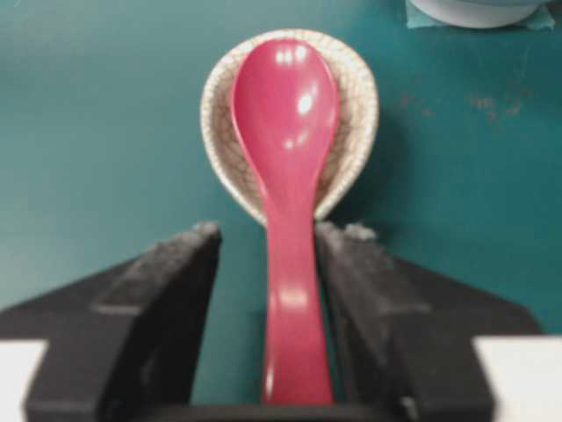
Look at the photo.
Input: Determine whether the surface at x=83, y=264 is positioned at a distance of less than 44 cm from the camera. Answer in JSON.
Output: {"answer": true}
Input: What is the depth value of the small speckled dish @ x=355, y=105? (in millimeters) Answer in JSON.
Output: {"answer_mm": 204}
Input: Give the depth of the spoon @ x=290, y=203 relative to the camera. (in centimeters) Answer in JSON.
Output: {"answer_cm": 18.2}
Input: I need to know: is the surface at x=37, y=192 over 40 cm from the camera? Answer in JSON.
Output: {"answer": false}
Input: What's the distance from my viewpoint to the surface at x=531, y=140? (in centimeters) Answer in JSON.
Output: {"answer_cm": 22.4}
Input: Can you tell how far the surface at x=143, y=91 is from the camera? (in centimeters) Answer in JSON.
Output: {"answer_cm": 25.4}
